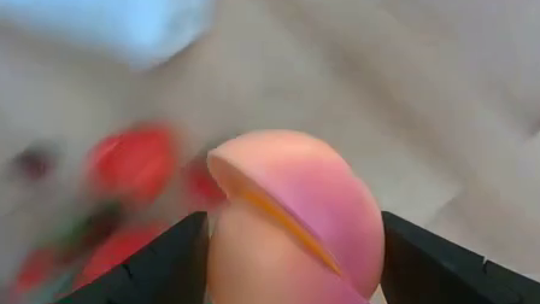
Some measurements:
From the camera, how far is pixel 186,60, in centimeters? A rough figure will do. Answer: 22cm
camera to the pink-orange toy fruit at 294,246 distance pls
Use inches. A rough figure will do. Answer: 3in
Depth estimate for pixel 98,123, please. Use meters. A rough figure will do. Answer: 0.24m
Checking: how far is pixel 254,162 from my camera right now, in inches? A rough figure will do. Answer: 4in
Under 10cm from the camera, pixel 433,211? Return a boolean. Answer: false
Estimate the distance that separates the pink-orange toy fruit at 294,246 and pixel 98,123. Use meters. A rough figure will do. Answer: 0.20m
